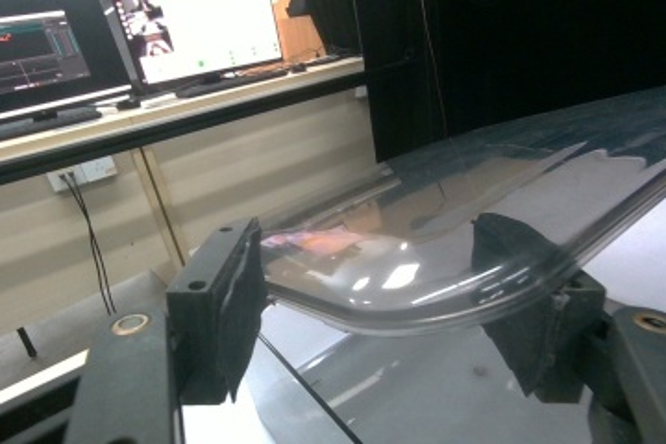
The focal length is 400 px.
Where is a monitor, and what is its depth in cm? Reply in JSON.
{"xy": [189, 41], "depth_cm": 153.6}
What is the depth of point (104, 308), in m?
1.629
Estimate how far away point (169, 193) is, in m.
1.350
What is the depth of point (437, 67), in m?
1.298
